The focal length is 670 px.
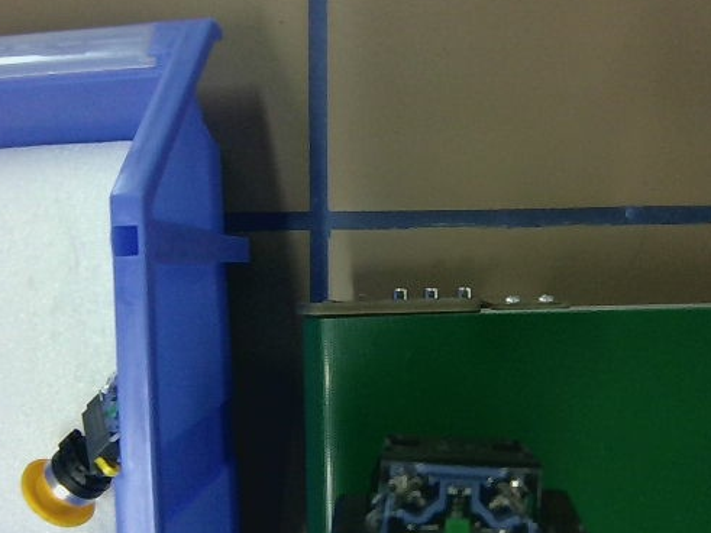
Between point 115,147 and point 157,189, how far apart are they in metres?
0.113

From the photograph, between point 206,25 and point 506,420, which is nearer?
point 506,420

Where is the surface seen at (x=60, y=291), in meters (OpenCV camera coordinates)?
(-0.149, 0.013, 0.351)

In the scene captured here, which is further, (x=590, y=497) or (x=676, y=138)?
(x=676, y=138)

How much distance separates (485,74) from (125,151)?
190 mm

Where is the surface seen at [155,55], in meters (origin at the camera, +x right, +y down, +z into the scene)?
(-0.088, -0.093, 0.307)

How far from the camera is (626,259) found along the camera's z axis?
351 mm

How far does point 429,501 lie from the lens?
0.141 metres

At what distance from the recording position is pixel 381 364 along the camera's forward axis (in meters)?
0.291

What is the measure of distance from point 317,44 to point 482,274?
0.499ft

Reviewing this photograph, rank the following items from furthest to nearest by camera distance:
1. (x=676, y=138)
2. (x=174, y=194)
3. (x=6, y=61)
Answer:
(x=676, y=138) → (x=6, y=61) → (x=174, y=194)

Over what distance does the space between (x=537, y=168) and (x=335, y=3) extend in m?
0.140

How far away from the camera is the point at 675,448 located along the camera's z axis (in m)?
0.278

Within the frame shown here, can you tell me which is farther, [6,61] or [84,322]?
[84,322]

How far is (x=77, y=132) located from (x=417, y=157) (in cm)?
17.2

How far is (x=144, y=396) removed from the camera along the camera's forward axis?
9.24 inches

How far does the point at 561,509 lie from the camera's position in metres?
0.142

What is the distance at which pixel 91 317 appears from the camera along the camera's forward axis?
1.144 feet

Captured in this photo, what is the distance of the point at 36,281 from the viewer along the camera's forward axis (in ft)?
1.155

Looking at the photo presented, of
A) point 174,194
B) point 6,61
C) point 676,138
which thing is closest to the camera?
point 174,194

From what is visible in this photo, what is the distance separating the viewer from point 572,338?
11.15 inches

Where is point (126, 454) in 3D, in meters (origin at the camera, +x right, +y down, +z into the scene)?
(-0.079, 0.065, 0.234)

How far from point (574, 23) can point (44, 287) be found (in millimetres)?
307
